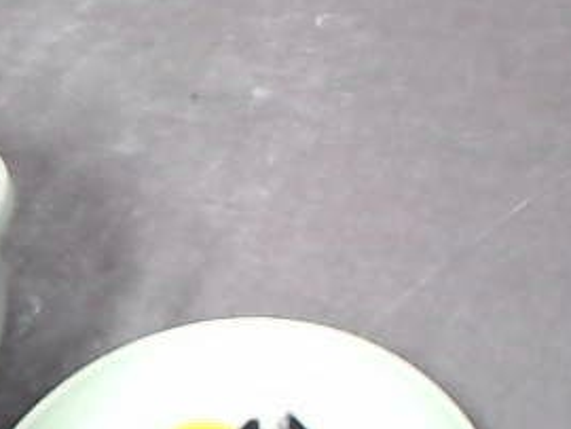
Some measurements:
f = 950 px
I want to know how far the spot at pixel (121, 212) is from the camera.
(A) 28.8 inches (B) 20.1 inches

B

What depth would a depth sensor at the camera report for the spot at pixel (510, 381)?
(A) 32.4 inches (B) 16.2 inches (C) 8.1 inches (D) 4.0 inches

B

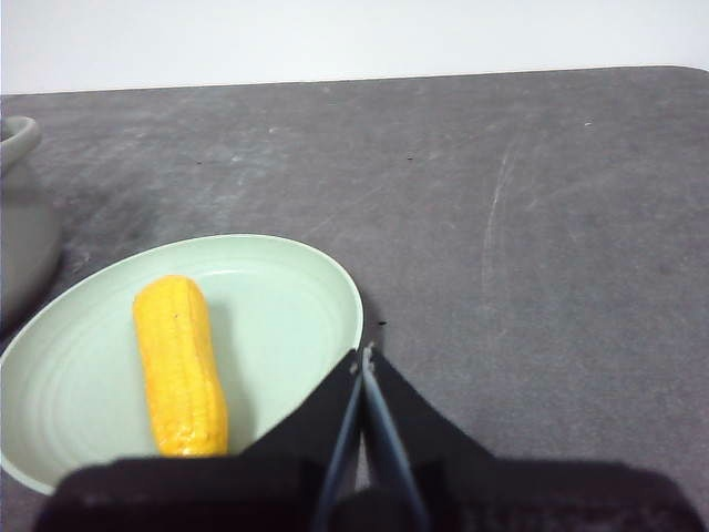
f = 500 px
I want to know how far the spot at pixel (339, 400) is from the camera.
(A) 0.9 inches (B) 3.9 inches (C) 1.8 inches

B

What depth would a depth sensor at the camera report for the spot at pixel (140, 144)?
(A) 23.7 inches (B) 43.8 inches

A

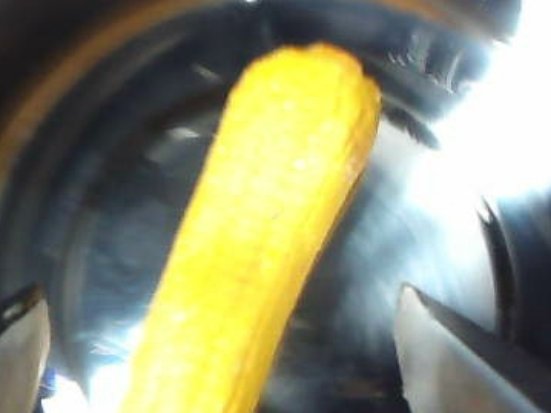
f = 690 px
I want to know how far the spot at pixel (105, 178) is from the camera.
(A) 3.6 inches (B) 2.3 inches (C) 5.5 inches (D) 8.4 inches

D

What depth would a depth sensor at the camera report for the spot at pixel (247, 131)?
(A) 6.8 inches (B) 12.1 inches

A

